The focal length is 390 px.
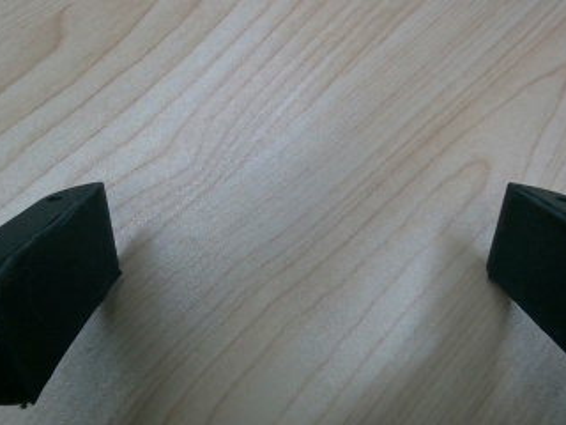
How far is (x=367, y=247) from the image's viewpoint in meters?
0.10

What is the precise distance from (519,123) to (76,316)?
12.4 centimetres

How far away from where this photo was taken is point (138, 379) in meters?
0.09

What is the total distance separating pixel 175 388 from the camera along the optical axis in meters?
0.09

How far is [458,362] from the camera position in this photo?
0.291 feet

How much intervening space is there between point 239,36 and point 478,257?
96 mm

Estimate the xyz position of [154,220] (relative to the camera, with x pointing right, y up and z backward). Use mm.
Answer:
(-33, -2, -99)

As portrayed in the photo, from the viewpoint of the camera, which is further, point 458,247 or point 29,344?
point 458,247

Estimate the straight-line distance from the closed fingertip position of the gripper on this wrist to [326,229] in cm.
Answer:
1.4

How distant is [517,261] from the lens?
3.12 inches

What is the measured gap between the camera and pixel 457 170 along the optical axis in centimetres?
10.7

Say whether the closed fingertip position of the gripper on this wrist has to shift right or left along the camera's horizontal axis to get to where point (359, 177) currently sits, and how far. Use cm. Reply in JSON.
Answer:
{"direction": "right", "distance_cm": 1.7}

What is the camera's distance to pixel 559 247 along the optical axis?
0.07m

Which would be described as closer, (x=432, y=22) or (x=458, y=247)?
(x=458, y=247)

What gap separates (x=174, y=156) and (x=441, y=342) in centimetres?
8.3

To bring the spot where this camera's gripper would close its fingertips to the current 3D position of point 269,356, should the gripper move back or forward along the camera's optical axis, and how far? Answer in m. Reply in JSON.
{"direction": "back", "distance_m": 0.020}

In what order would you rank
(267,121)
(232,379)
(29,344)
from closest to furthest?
(29,344)
(232,379)
(267,121)

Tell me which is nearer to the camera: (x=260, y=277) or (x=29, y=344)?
(x=29, y=344)

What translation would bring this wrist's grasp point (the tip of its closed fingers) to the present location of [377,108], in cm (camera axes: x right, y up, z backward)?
(2.4, 2.6, -0.6)

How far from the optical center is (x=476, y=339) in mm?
91

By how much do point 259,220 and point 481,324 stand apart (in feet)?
0.20

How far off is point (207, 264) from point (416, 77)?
84 mm

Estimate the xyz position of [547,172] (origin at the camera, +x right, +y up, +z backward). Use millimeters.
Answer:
(74, 11, -107)

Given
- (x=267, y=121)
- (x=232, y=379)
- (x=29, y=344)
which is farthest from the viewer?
(x=267, y=121)

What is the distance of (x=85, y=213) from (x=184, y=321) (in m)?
0.04

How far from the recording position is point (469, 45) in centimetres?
12.4

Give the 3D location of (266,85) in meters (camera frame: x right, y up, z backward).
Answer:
(-0.005, 0.038, -0.116)
